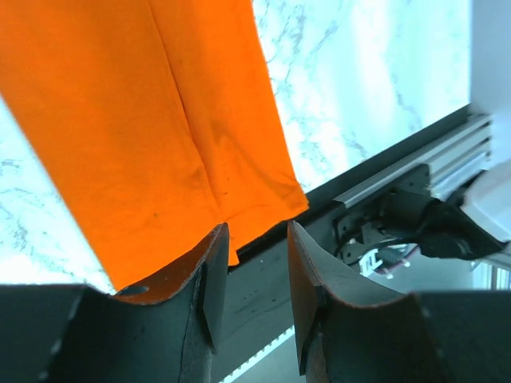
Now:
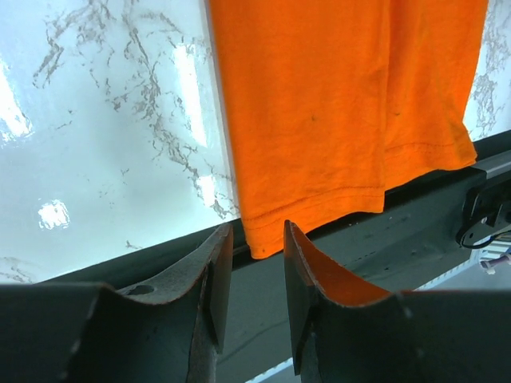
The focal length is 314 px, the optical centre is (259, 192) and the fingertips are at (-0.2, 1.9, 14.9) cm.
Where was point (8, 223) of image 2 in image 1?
out of view
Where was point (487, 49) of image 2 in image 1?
[298, 124]
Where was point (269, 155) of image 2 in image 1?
[126, 248]
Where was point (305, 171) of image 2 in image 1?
[162, 251]
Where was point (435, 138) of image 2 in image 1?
[268, 199]
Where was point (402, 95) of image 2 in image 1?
[222, 180]
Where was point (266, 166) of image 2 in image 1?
[127, 256]
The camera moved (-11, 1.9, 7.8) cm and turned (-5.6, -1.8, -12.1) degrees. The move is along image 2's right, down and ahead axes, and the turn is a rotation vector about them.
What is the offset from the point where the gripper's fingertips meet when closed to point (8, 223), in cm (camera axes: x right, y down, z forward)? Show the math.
Match in image 1: out of view, so can't triangulate
Depth by eye ~ 13.7 cm
Right of the camera ~ -11.1 cm
Down from the camera ~ 1.3 cm
Offset = (right, down, depth) - fingertips = (-11.1, 1.3, 13.7) - (-0.2, 1.9, 14.9) = (-10.9, -0.6, -1.2) cm
Between the fingers? no
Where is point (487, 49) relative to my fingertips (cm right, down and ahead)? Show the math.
Match in image 1: (298, 124)
Lens distortion: small
Without the rotation = (298, 124) rotated by (5.6, 1.8, 12.1) degrees = (326, 102)
Shift in x = 326 - 487 = -161 px
Pixels from centre = 326 - 259 = 67 px
Depth = (focal length * move right - pixels from centre * move ahead) / shift = (314 * (-11) - 67 * 7.8) / (-161) = (-3454 - 522.6) / (-161) = -3976.6 / (-161) = 24.7 cm
Right of the camera ~ 18.2 cm
Down from the camera ~ -11.4 cm
Offset = (right, down, depth) - fingertips = (18.2, -11.4, 24.7) - (-0.2, 1.9, 14.9) = (18.4, -13.3, 9.8) cm
Between the fingers? no
